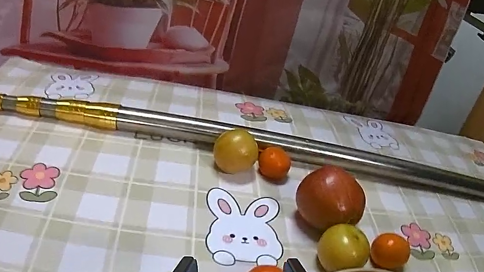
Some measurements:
To fit around the small orange located at (273,160), the fingers should spread 3.5cm.
Looking through the camera, the small orange located at (273,160) is about 39.6cm away.
